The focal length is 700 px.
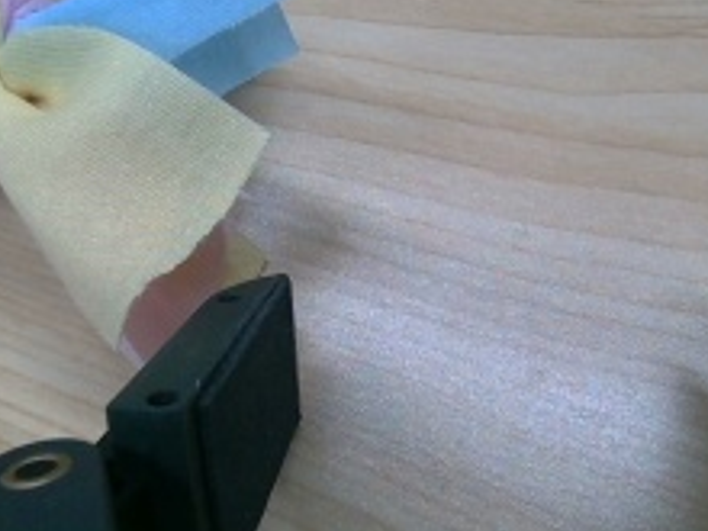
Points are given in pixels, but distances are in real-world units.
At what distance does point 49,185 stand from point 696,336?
0.308 ft

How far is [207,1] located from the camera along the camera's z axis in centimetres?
9.9

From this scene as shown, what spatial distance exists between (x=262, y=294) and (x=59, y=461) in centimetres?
3.1

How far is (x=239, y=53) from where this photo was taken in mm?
109

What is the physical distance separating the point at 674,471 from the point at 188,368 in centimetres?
6.9

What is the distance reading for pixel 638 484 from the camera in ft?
0.308

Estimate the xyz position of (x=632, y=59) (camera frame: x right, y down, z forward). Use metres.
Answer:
(0.056, -0.042, 0.137)

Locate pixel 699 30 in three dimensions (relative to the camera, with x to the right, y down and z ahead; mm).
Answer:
(72, -49, 139)

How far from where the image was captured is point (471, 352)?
108 mm

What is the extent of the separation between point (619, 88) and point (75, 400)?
11.1 centimetres

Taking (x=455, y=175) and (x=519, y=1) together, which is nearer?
(x=455, y=175)

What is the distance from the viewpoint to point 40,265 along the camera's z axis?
127mm

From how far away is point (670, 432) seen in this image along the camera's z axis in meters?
0.097

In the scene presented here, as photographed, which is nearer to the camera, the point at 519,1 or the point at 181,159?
the point at 181,159

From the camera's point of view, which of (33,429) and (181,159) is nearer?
(181,159)

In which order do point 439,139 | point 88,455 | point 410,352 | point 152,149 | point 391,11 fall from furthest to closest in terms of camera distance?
point 391,11 > point 439,139 > point 410,352 > point 152,149 > point 88,455

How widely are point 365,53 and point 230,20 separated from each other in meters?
0.051

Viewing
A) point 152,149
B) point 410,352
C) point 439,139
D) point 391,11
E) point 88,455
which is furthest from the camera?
point 391,11

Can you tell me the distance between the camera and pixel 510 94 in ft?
0.444

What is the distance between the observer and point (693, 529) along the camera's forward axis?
0.089 meters

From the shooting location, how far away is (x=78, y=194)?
3.54 inches

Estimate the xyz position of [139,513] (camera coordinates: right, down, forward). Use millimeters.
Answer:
(-19, 23, 66)

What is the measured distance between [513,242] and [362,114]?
0.040 meters
